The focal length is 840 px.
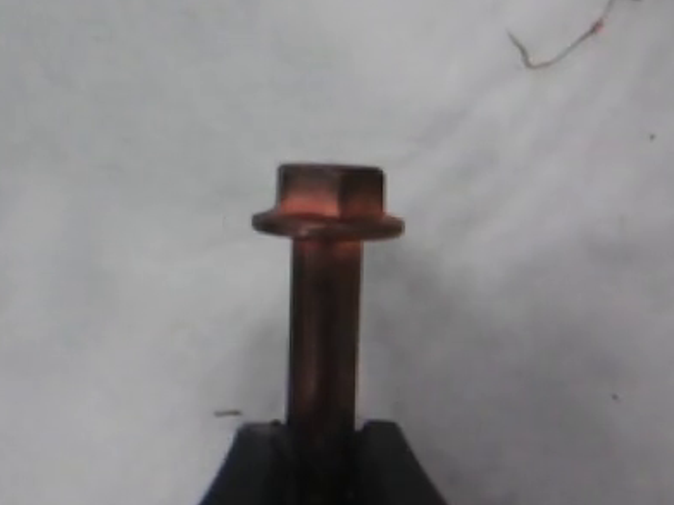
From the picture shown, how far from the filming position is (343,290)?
0.108 meters

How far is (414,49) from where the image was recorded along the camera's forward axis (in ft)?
0.454

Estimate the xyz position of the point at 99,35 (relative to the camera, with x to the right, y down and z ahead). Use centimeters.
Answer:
(-4.1, -3.8, 14.7)

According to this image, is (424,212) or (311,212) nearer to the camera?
(311,212)

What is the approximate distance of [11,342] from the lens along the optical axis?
0.515ft

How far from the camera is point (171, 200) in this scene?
0.148 m

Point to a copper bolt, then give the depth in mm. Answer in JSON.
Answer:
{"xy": [326, 314], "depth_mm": 108}

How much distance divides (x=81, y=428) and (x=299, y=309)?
0.069 m

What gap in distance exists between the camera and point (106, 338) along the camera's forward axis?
154mm

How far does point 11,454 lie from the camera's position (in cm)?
16.0

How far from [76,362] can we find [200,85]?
0.183ft

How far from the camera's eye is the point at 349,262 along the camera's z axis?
10.8cm

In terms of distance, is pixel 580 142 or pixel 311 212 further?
pixel 580 142

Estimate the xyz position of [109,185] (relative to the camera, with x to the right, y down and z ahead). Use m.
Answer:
(-0.040, -0.012, 0.150)

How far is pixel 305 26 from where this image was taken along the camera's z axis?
0.462ft

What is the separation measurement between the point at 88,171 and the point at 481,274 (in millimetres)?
71

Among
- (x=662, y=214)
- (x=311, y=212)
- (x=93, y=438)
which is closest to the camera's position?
(x=311, y=212)
